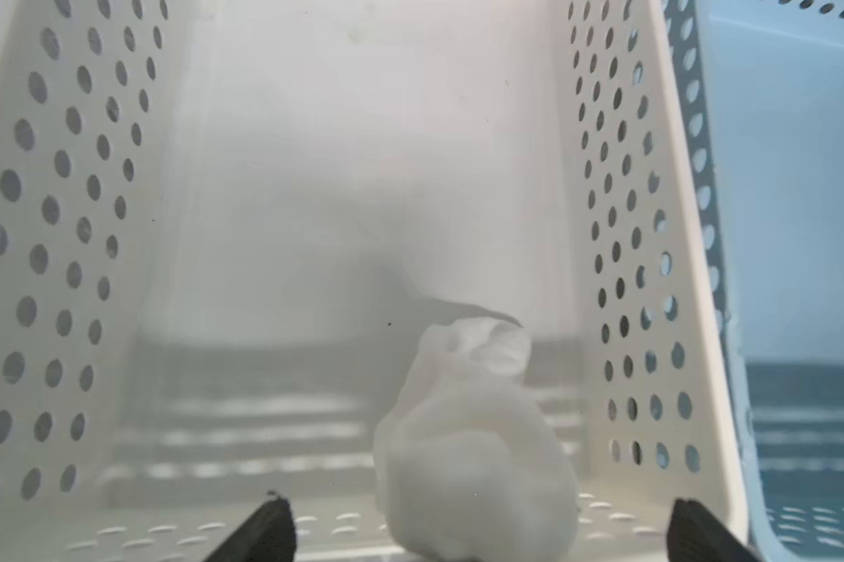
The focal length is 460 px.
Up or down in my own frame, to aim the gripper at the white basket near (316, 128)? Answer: Shift up.
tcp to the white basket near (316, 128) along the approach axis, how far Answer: 0.161 m along the approach axis.
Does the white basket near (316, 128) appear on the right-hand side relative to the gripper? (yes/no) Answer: No.
